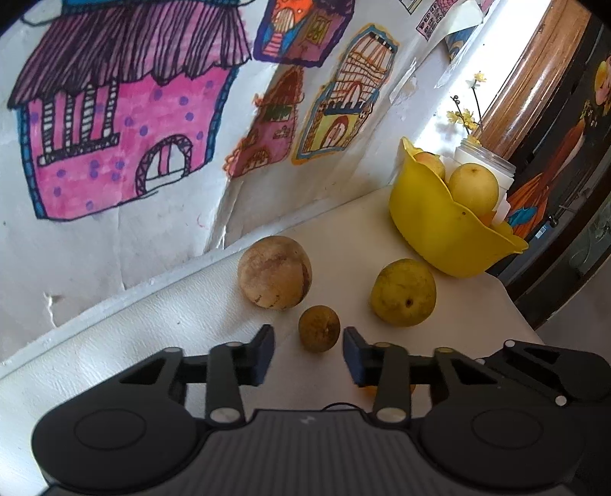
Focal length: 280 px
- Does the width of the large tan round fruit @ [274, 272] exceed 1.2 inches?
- Yes
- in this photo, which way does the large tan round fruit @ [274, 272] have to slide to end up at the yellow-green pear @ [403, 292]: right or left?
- Right
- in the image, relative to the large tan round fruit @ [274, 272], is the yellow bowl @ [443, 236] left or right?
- Right
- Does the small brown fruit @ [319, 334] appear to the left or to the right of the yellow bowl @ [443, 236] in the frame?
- Left
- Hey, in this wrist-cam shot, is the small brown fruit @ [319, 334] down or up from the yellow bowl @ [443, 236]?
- Down
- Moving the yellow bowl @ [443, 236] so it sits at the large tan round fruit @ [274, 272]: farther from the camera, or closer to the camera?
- Closer
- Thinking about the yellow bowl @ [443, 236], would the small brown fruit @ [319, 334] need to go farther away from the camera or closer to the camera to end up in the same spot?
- Farther
